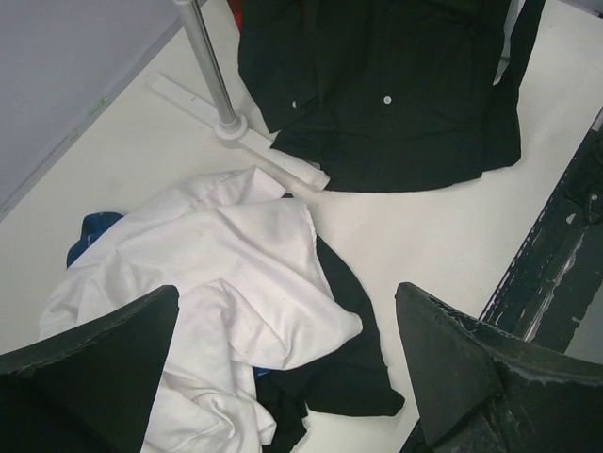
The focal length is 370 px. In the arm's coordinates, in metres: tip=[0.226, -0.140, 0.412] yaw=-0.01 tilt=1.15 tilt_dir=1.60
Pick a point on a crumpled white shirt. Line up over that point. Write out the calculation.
Crumpled white shirt: pixel (226, 264)
Where the gripper would land: (318, 332)
Gap right in the picture: about -0.120 m
Gap up in the picture: about 0.085 m
Picture right, in the arm's axes = (cos(yaw), sin(yaw)) = (cos(-0.01), sin(-0.01)) = (1.000, -0.010)
Picture up, in the arm's axes = (-sin(yaw), cos(yaw)) = (0.010, 1.000)
Move = gap right * picture right + gap up * picture up = -0.120 * (1.000, -0.010) + 0.085 * (0.010, 1.000) = (-0.119, 0.086) m
Goal = tip + move = (0.226, -0.140) + (-0.119, 0.086) = (0.107, -0.054) m
Length of the move = sqrt((-0.119)^2 + 0.086^2) = 0.147 m
Lined up before moving (within 0.02 m)? 0.147 >= 0.02, so no
